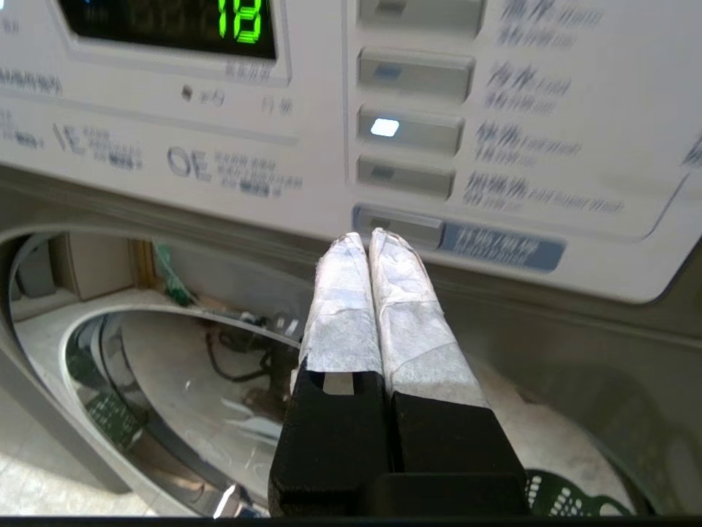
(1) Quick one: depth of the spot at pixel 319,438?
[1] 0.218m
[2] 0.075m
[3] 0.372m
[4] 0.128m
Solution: [2]
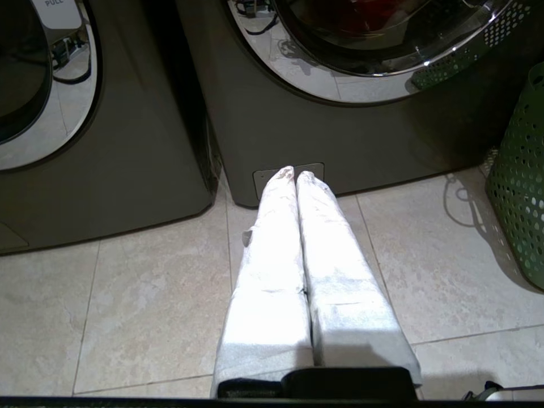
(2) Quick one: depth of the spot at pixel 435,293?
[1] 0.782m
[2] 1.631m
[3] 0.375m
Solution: [1]
